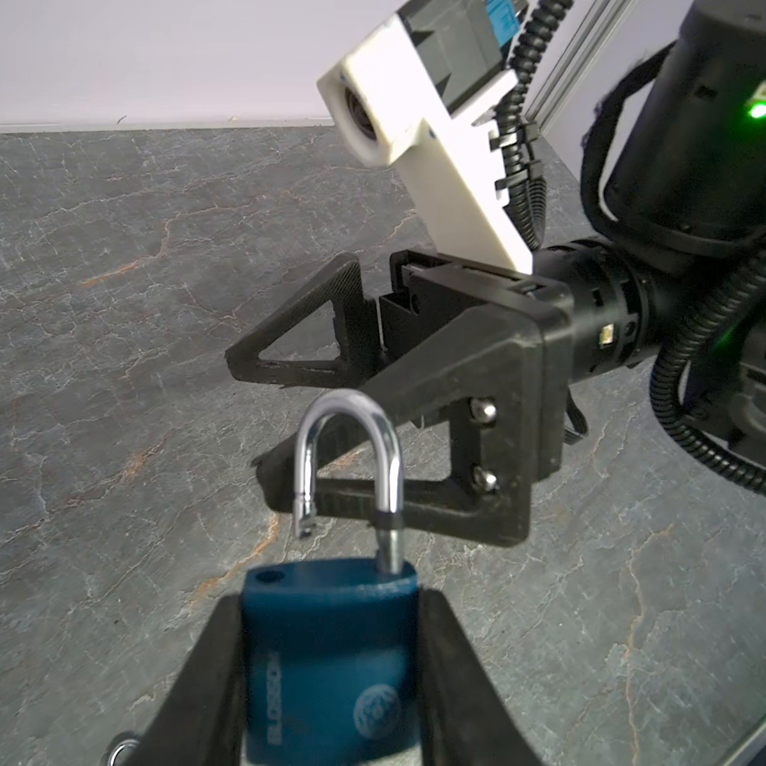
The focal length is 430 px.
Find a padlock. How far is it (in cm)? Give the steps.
Location: (329, 615)
Edges: (245, 578), (415, 576)
Span in the image = sqrt((415 - 245)^2 + (578 - 576)^2) = 170 px
True span ≈ 3.6 cm
Distance = focal length * true span / span in the image = 430 * 3.6 / 170 = 9.1 cm
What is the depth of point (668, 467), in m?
0.45
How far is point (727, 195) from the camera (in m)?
0.14
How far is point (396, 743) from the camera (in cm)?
7.8
